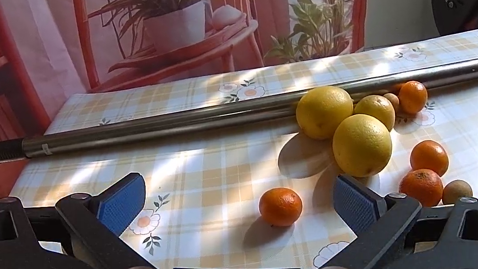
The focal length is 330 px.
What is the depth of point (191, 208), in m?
0.286
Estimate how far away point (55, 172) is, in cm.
35.4
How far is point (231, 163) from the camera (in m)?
0.329
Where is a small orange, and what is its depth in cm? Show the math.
Location: (280, 206)
Edges: (258, 207), (302, 207)
Size in pixels = 302 - 258 = 44 px
Real size ≈ 3.5 cm
Depth = focal length * real size / size in pixels = 330 * 3.5 / 44 = 26.2 cm
